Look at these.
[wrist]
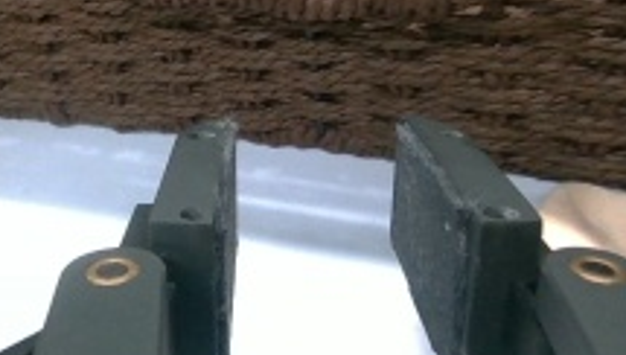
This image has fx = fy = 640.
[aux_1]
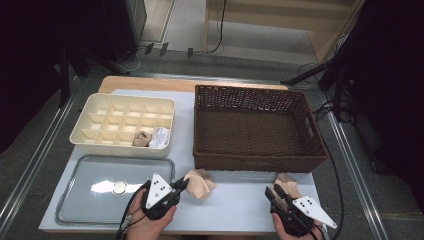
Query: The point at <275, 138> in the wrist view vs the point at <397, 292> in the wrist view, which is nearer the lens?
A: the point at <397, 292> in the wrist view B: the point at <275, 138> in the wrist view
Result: A
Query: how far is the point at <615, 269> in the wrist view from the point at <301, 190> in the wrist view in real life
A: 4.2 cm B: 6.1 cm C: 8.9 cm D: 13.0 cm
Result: D
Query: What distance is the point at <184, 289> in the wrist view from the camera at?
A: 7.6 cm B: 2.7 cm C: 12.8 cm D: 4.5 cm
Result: A
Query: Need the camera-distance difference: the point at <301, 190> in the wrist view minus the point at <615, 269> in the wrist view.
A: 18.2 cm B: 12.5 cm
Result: B
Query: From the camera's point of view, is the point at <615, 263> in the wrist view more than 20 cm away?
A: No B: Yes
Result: A
